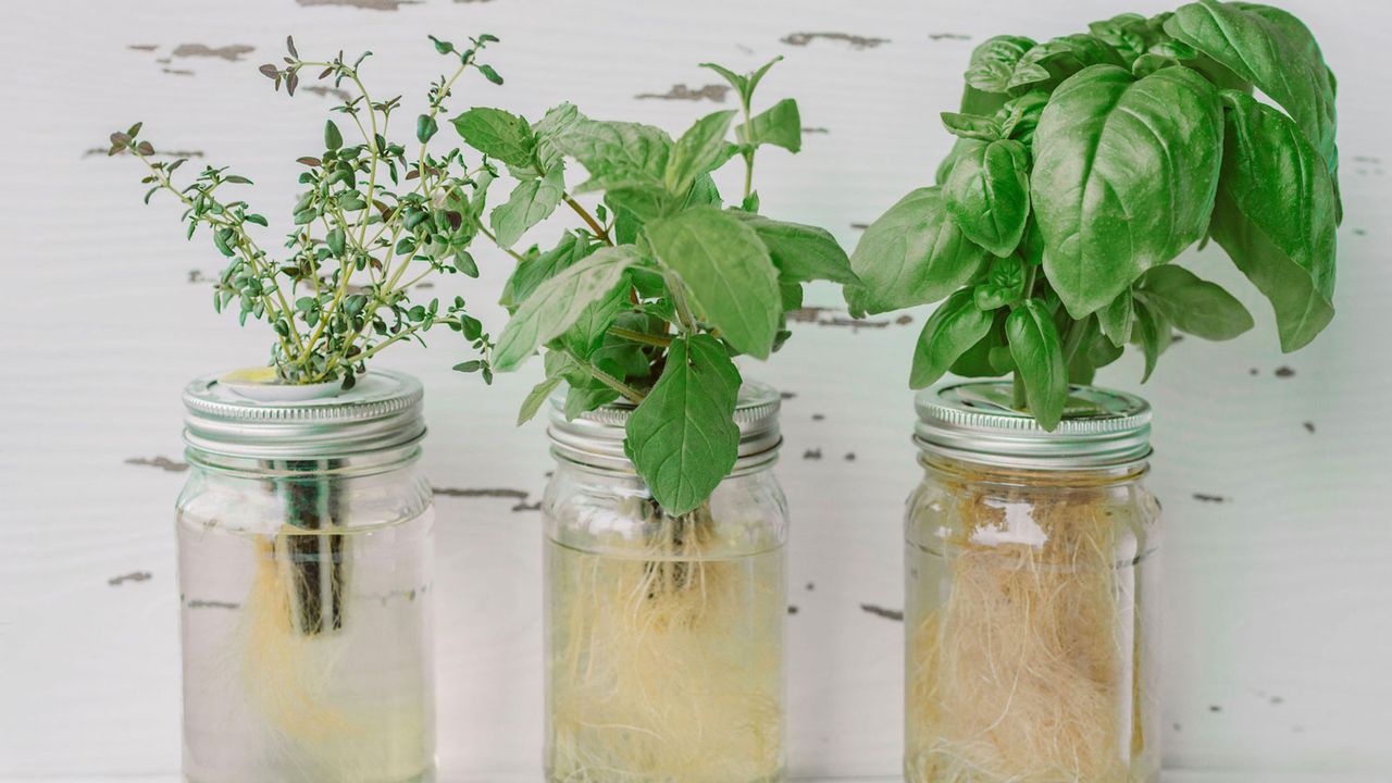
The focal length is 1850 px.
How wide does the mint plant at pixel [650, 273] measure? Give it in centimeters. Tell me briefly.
About 12.8 centimetres, judging by the image.
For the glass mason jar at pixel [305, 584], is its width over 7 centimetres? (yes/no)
Yes.
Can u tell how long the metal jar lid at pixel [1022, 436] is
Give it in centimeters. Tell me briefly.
Around 8.2 centimetres, longest side.
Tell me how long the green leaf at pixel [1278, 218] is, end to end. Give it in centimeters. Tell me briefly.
around 8.4 centimetres
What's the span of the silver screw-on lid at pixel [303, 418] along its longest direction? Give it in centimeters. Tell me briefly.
That's around 8.4 centimetres.
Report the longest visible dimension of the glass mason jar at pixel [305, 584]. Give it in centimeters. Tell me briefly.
Looks like 14.3 centimetres.
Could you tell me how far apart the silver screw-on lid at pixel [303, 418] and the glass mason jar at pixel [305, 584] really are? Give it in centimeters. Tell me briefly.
About 6.4 centimetres.
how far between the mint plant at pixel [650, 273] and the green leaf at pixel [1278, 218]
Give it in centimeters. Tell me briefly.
21.0 centimetres or so.
